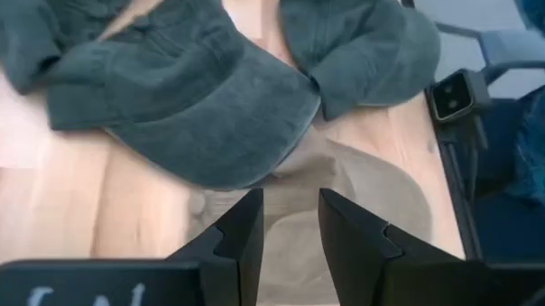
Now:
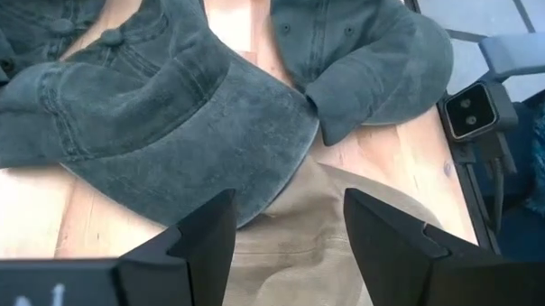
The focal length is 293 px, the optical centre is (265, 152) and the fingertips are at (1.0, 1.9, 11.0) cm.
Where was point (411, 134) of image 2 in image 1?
[401, 116]
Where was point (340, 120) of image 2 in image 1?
[339, 98]
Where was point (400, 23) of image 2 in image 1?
[393, 16]
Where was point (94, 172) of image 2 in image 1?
[132, 135]
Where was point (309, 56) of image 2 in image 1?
[313, 43]
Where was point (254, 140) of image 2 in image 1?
[266, 111]
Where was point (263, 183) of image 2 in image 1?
[274, 147]
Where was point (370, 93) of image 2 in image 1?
[365, 77]
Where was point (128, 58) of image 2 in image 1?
[156, 40]
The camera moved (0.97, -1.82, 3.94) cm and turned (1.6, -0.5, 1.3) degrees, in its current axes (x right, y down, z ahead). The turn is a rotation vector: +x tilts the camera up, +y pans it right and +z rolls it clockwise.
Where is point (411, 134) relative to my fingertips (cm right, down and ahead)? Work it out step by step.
Match in image 1: (401, 116)
Lens distortion: small, but there's too little parallax to triangulate reliably
Depth by eye ≈ 29.1 cm
Right of the camera = (x - centre x) · depth / focal length = (411 - 265) · 29.1 / 293 = 14.5 cm
Down from the camera = (y - centre y) · depth / focal length = (134 - 152) · 29.1 / 293 = -1.8 cm
Offset = (right, down, depth) - fingertips = (14.5, -1.8, 29.1) - (1.0, 1.9, 11.0) = (13.5, -3.7, 18.1) cm
Between the fingers? no
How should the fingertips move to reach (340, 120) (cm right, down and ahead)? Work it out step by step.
Match in image 1: (339, 98)
Lens distortion: small
With the camera's turn undone = (339, 98) rotated by (-1.6, 0.5, -1.3) degrees = (340, 105)
Parallax in y = 105 - 120 = -15 px
Pixels from centre = 105 - 152 = -47 px
Depth = (focal length · move down - pixels from centre · move ahead) / parallax = (293 · (-1.82) - (-47) · 3.94) / (-15) = (-533.26 - (-185.18)) / (-15) = -348.08 / (-15) = 23.2 cm
Right of the camera = (x - centre x) · depth / focal length = (340 - 265) · 23.2 / 293 = 5.9 cm
Down from the camera = (y - centre y) · depth / focal length = (120 - 152) · 23.2 / 293 = -2.5 cm
Offset = (right, down, depth) - fingertips = (5.9, -2.5, 23.2) - (1.0, 1.9, 11.0) = (4.9, -4.4, 12.2) cm
Between the fingers? no
